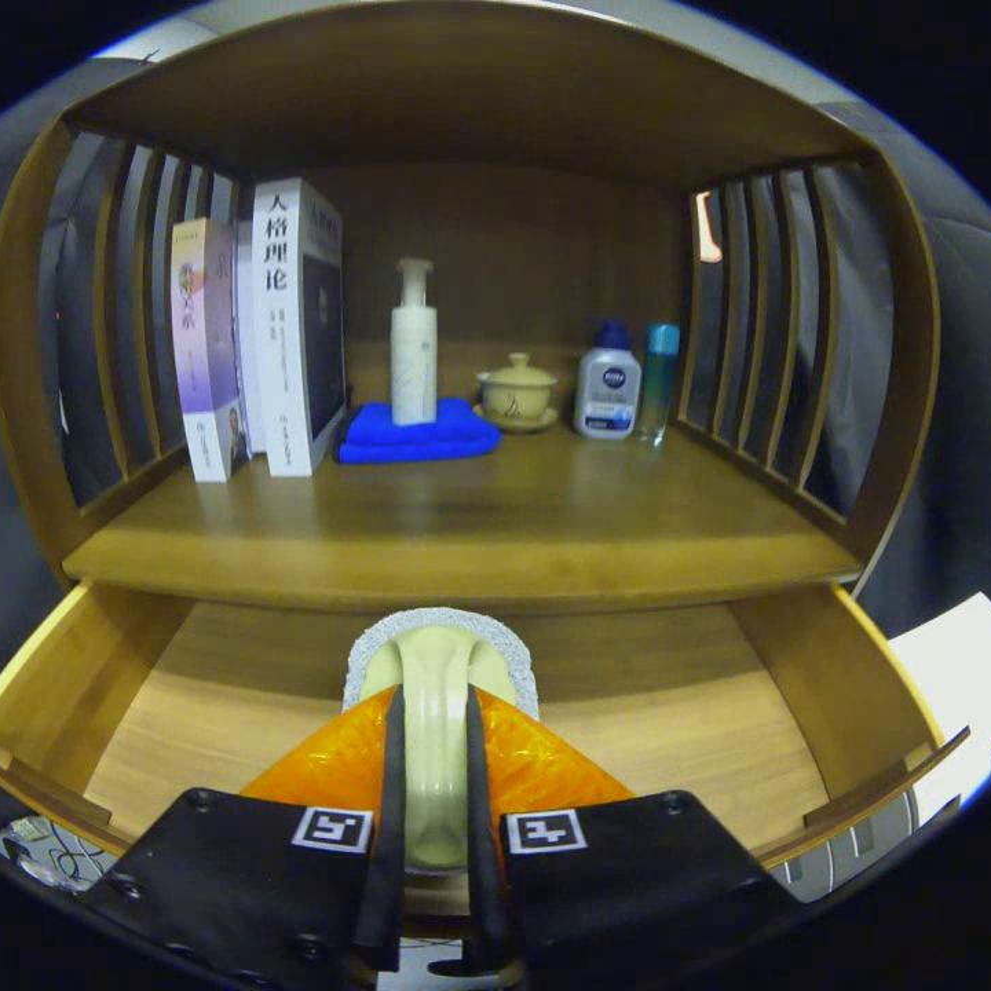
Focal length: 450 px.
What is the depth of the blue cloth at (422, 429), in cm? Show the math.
Real size ≈ 12.3 cm
Edge pixels: (346, 434), (494, 425)
Apparent size = √((494 − 346)² + (434 − 425)²) = 148 px
Distance from the camera = focal length × real size ÷ apparent size = 450 × 12.3 ÷ 148 = 37.4 cm
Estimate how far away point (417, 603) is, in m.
0.21
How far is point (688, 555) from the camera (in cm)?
23.5
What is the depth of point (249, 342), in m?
0.30
